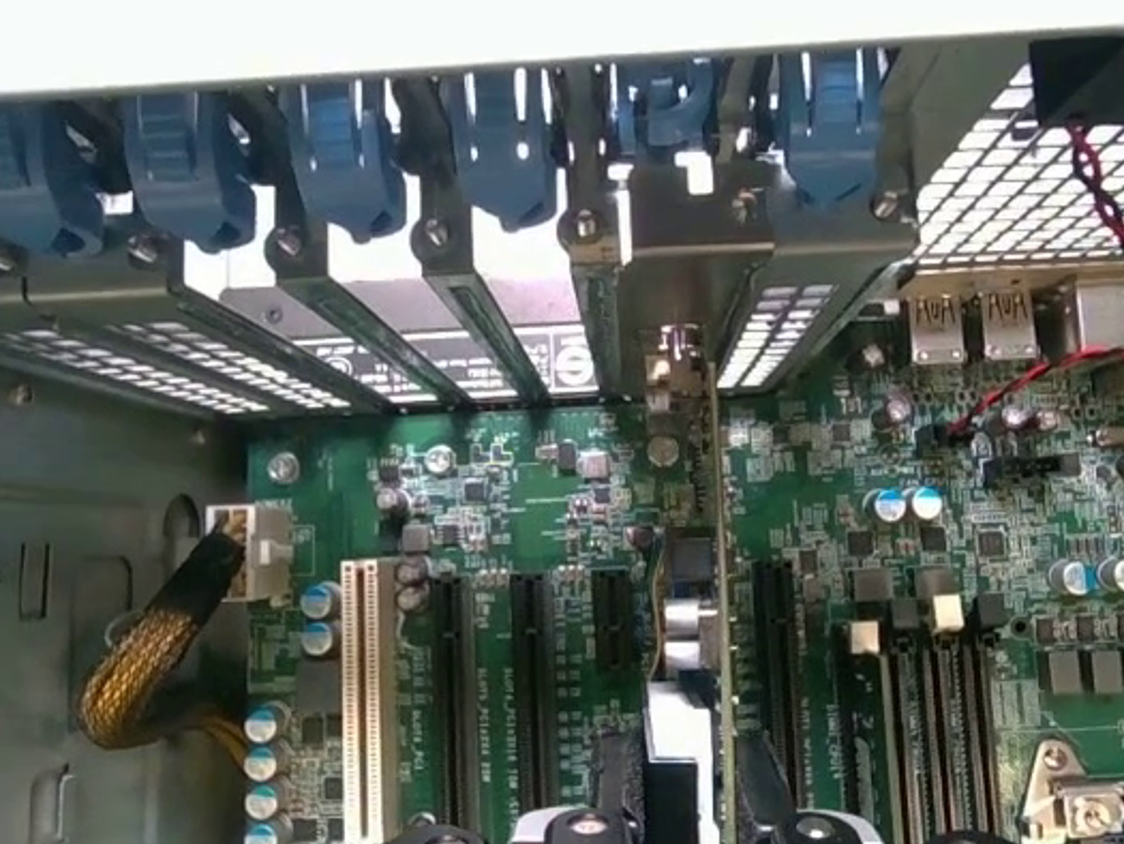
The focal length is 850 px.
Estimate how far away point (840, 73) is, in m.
0.100
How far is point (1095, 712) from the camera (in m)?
0.209
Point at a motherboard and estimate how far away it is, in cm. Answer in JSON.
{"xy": [551, 495], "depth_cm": 22.0}
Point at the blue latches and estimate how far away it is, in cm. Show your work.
Pixel: (508, 142)
Opposite edges: (458, 156), (551, 142)
Size in the image = √((551 - 458)² + (156 - 142)²) = 94 px
True size ≈ 1.2 cm
Distance from the camera = focal length · true size / size in the image = 850 · 1.2 / 94 = 10.9 cm
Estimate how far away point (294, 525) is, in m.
0.219
